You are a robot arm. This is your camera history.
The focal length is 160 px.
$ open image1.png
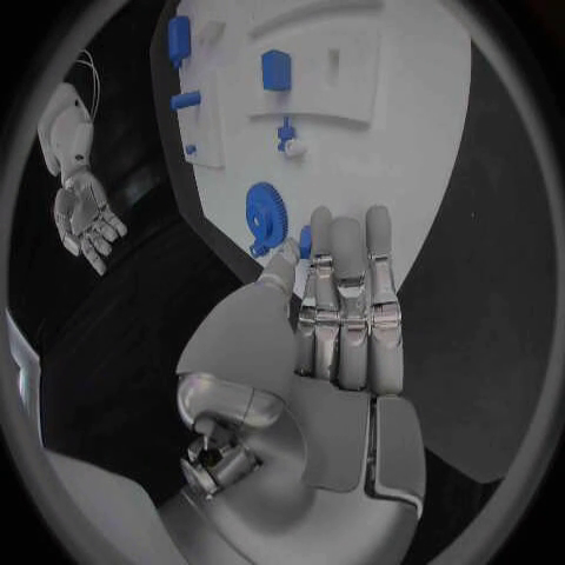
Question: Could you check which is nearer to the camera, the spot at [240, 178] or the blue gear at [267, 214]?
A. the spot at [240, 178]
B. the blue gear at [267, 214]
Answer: B. the blue gear at [267, 214]

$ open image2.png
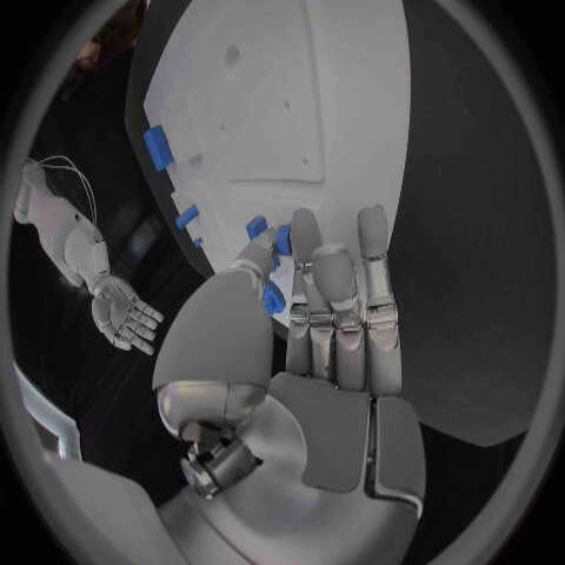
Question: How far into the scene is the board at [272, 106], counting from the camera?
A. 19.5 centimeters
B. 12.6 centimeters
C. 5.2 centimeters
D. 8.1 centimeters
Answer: D. 8.1 centimeters

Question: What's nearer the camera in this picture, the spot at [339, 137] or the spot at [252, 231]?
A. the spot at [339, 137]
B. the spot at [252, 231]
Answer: A. the spot at [339, 137]

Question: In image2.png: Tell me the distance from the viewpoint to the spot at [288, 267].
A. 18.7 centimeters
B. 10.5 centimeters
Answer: A. 18.7 centimeters

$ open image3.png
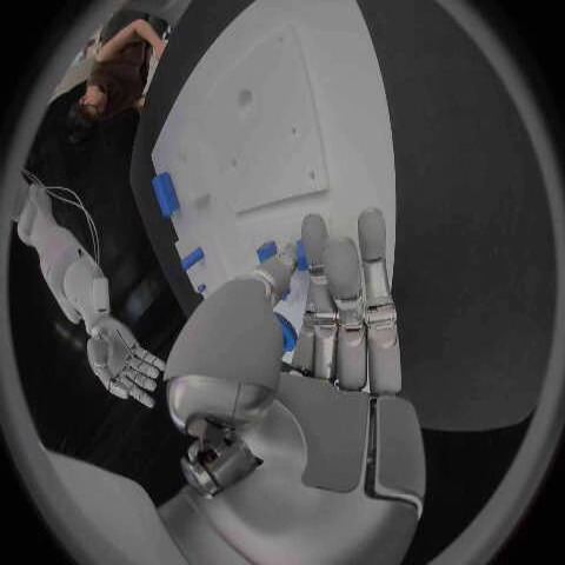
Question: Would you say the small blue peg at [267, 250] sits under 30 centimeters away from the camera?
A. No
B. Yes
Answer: B. Yes

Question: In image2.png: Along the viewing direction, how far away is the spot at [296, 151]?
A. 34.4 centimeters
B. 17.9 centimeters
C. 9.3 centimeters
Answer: C. 9.3 centimeters

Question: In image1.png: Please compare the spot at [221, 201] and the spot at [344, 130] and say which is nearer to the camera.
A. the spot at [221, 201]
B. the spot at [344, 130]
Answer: B. the spot at [344, 130]

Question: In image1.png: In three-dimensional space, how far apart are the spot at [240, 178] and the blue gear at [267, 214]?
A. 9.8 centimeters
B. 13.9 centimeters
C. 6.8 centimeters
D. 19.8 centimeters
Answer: C. 6.8 centimeters

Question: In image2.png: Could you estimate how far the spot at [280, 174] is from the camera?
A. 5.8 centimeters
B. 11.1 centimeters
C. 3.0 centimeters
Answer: B. 11.1 centimeters

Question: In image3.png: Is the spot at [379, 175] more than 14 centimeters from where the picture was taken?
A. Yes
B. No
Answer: B. No

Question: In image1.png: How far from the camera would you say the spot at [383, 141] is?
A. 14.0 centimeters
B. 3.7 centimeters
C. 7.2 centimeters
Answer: C. 7.2 centimeters

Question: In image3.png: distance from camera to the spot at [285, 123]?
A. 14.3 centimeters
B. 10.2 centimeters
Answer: B. 10.2 centimeters

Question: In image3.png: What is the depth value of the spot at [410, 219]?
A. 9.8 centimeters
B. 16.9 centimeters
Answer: A. 9.8 centimeters

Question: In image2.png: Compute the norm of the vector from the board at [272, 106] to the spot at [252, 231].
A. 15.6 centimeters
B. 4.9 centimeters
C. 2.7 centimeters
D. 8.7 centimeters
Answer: D. 8.7 centimeters

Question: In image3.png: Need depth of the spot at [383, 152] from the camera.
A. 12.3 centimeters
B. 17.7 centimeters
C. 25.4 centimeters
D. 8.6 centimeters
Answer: D. 8.6 centimeters

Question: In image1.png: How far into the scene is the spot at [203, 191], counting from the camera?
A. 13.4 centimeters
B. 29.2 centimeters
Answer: B. 29.2 centimeters

